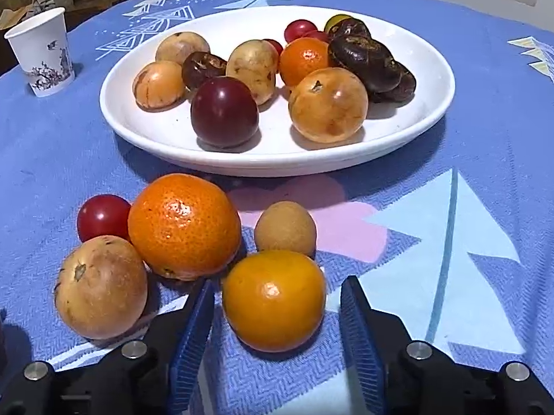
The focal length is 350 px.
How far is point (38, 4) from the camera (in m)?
0.970
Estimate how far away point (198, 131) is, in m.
0.186
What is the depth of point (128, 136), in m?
0.166
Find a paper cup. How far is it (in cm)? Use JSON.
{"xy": [39, 40], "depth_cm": 25.3}
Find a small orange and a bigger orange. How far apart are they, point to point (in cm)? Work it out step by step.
Small orange: pixel (275, 292), depth ~ 11.0 cm
Bigger orange: pixel (185, 226), depth ~ 12.3 cm
Difference across the image ~ 3.9 cm
Depth difference = 12.3 - 11.0 = 1.3 cm
Straight-line distance = sqrt(difference across the image**2 + depth difference**2) = sqrt(3.9**2 + 1.3**2) = 4.1 cm
